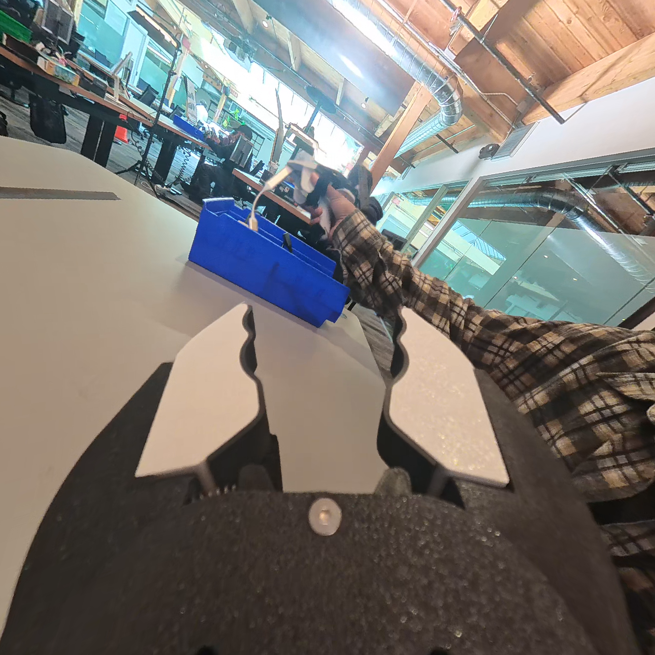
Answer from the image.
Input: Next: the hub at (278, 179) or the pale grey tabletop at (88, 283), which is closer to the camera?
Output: The pale grey tabletop.
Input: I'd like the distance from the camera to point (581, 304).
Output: About 2.680 m.
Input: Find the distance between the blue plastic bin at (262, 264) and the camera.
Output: About 0.474 m.
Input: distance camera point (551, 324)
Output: About 0.426 m.
